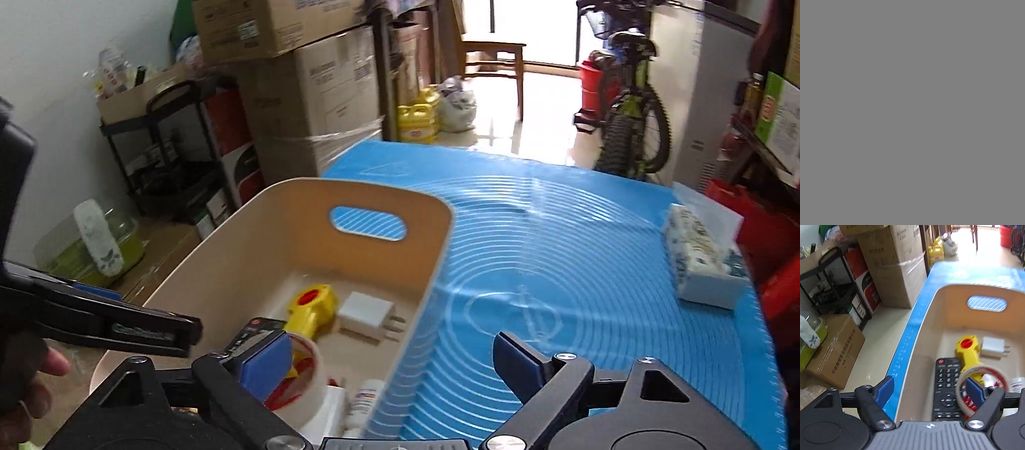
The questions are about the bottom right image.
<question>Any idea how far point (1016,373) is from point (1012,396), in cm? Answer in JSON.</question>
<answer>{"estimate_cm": 22.1}</answer>
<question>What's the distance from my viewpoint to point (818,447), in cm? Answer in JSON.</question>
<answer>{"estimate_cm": 4.0}</answer>
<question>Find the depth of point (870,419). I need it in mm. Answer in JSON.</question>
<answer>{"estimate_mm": 63}</answer>
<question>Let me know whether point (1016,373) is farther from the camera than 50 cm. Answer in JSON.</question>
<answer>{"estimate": false}</answer>
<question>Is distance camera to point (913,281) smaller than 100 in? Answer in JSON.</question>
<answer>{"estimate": true}</answer>
